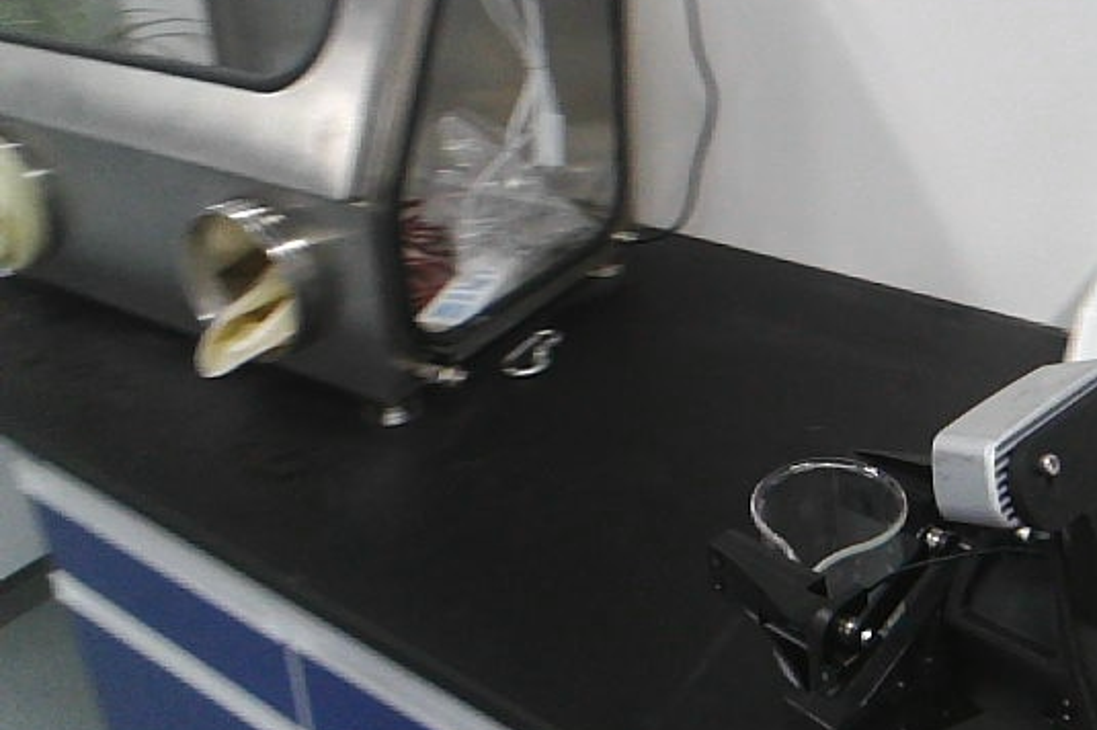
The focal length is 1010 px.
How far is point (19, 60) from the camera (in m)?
0.99
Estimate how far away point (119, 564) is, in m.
0.94
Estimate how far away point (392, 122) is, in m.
0.85
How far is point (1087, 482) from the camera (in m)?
0.27
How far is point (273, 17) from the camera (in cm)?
86.0
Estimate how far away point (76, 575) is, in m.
1.01
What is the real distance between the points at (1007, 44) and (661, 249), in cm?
49.9
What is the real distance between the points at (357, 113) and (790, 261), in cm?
62.2
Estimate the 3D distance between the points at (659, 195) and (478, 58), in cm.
32.0
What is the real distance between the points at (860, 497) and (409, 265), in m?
0.89
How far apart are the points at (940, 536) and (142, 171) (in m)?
0.87
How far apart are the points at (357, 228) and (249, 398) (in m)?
0.28
